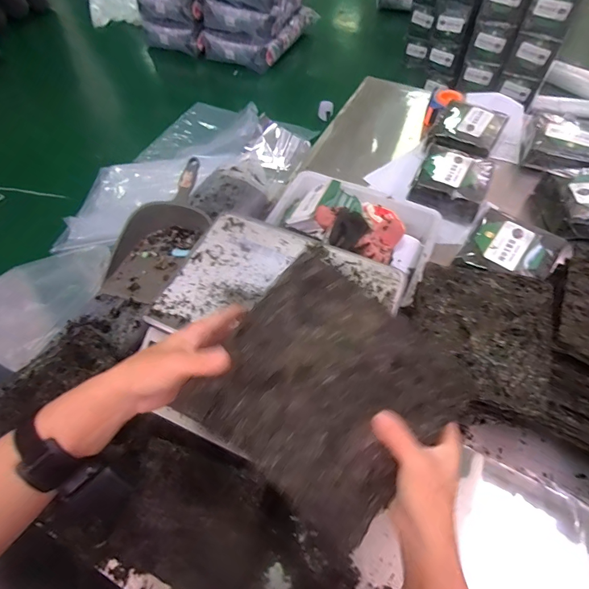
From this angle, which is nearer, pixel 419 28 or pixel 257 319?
pixel 257 319

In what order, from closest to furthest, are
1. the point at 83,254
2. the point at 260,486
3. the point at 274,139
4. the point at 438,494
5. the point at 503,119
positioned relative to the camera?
the point at 438,494, the point at 260,486, the point at 503,119, the point at 83,254, the point at 274,139

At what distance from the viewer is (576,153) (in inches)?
37.70

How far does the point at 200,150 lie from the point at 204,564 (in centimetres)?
197.5

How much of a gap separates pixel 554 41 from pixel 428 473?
6.907ft

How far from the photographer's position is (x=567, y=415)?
56.5cm

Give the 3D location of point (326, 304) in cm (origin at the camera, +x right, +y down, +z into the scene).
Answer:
(2.8, 0.9, 32.4)

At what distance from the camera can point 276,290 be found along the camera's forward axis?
0.323 meters

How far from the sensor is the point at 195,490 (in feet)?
1.864

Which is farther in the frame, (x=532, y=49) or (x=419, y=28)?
(x=419, y=28)

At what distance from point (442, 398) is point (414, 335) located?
0.062 m

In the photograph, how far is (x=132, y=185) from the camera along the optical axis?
1964mm

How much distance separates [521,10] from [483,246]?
1.541 meters

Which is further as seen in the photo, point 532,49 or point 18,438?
point 532,49

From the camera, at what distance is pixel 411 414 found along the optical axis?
324 mm

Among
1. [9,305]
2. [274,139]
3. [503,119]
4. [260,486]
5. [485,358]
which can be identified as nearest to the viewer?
[485,358]

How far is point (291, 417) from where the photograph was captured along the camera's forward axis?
1.045 ft

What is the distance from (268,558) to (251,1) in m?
2.768

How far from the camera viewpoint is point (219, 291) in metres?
0.537

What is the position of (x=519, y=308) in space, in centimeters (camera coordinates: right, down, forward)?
(32.2, 2.0, 52.0)

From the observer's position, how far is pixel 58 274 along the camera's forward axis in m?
1.577

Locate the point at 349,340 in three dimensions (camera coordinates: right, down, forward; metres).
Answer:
(0.048, 0.040, 0.321)

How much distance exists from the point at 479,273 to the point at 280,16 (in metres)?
2.530
